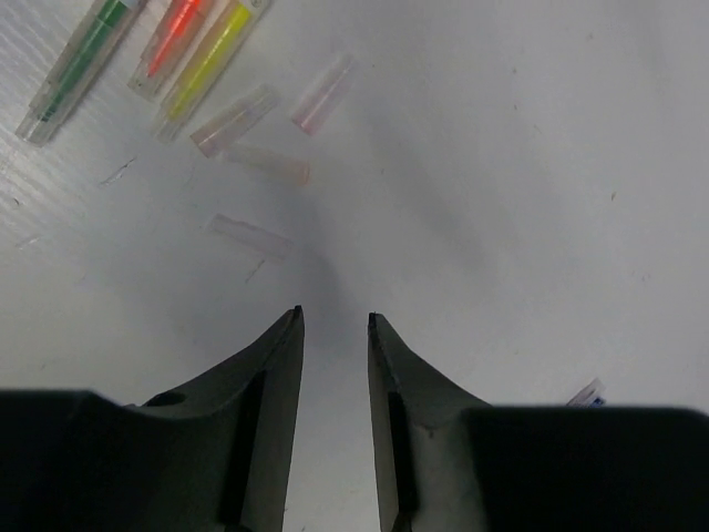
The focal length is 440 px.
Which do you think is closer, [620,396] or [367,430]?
[367,430]

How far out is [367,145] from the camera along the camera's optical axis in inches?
7.32

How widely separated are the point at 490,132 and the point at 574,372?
0.199 meters

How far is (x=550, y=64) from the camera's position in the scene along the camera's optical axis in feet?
0.660

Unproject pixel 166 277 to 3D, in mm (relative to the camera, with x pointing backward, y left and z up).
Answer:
(-178, 77, -4)

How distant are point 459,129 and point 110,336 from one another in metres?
0.177

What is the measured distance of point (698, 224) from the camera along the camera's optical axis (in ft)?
0.958

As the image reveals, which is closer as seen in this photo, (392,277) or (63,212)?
(63,212)

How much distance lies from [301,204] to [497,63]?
0.108m

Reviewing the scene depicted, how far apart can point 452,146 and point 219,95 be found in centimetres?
10.4

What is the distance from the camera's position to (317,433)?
0.804 ft

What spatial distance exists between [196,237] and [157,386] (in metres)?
0.074

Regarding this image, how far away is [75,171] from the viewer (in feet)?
0.497

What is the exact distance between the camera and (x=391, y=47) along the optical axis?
0.566 feet

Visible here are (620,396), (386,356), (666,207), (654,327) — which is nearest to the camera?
(386,356)

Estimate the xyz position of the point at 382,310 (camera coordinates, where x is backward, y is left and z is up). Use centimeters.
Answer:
(-22.6, -1.5, -2.2)

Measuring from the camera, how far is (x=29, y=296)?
0.163m

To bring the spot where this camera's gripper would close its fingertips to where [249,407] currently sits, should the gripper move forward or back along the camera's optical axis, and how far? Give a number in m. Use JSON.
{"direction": "back", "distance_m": 0.066}

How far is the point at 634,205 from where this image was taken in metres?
0.262

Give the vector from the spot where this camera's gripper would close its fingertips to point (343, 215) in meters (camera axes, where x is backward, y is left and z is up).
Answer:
(-0.046, -0.002, 0.042)

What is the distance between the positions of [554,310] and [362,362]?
0.131m

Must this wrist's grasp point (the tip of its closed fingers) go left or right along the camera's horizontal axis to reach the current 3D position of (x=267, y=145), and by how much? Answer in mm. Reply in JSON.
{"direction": "left", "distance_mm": 28}

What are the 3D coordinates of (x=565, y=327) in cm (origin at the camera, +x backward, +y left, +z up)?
(-28.6, -14.1, -3.9)

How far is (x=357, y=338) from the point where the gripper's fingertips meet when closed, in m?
0.081

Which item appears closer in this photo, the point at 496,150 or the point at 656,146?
the point at 496,150

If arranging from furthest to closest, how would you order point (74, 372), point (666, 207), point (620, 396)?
point (620, 396) > point (666, 207) > point (74, 372)

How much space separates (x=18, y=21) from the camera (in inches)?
5.13
